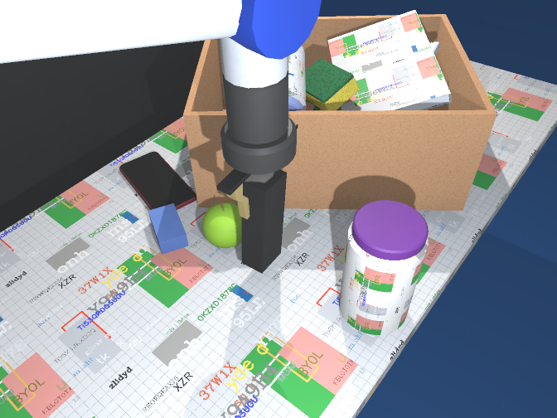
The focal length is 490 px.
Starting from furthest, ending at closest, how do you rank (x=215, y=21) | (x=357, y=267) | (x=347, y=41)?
(x=347, y=41)
(x=357, y=267)
(x=215, y=21)

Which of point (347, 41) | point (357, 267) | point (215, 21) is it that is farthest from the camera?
point (347, 41)

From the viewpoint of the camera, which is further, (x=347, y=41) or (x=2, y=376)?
(x=347, y=41)

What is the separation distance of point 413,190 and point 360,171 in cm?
8.7

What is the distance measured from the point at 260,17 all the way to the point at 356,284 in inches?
11.97

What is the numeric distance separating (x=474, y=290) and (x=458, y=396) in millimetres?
371

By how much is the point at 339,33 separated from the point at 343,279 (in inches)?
18.95

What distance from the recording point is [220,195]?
742 mm

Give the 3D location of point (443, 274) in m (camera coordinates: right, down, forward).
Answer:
(0.218, 0.087, 0.665)

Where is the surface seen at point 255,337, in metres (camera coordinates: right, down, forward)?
(-0.028, 0.157, 0.597)

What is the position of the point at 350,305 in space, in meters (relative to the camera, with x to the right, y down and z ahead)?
(0.084, 0.113, 0.581)

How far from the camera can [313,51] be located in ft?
2.905

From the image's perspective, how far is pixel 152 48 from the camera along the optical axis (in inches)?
42.08

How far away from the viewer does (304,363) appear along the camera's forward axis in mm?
573

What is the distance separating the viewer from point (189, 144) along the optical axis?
0.676 m

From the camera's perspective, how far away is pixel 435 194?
730 mm

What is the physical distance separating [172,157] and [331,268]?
357mm

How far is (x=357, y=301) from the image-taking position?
0.564 meters

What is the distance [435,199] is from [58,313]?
1.804 ft

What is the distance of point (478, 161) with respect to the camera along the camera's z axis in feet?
2.247

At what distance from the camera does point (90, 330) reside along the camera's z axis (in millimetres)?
604
